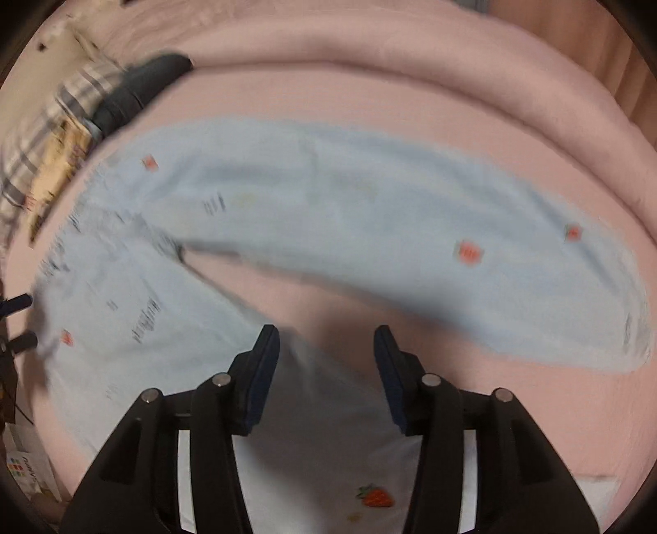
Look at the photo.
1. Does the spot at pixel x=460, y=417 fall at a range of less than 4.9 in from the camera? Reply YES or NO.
YES
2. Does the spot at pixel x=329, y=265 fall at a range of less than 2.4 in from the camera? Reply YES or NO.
NO
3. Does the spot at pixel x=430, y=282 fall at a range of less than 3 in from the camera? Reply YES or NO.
NO
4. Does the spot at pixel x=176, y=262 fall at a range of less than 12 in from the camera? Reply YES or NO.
YES
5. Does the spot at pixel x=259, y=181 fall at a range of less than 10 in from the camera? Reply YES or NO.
YES
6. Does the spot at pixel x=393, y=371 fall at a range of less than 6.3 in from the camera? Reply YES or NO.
YES
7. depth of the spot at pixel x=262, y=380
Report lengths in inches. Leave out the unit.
3.3
